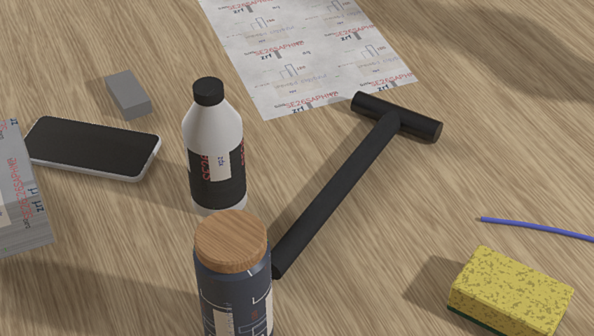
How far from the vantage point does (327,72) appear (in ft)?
3.377

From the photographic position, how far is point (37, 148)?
0.917m

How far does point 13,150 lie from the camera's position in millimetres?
821

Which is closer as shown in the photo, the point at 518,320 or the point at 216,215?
the point at 216,215

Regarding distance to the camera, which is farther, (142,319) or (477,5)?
(477,5)

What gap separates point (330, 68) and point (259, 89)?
10.1cm

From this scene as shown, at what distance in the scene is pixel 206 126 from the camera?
76.8cm

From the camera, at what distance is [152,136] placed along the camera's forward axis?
932 millimetres

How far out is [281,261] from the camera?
780 millimetres

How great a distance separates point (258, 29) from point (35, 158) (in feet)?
1.180

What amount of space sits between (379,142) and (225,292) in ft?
1.060

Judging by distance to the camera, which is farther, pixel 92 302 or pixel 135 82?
pixel 135 82

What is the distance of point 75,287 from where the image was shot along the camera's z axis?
78.7cm

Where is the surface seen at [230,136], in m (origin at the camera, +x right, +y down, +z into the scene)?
(-0.065, -0.031, 0.778)

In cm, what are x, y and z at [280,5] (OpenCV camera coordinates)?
(-2.4, -23.4, 114.0)

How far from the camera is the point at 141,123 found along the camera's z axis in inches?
37.79

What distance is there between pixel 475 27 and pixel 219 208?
0.483 meters
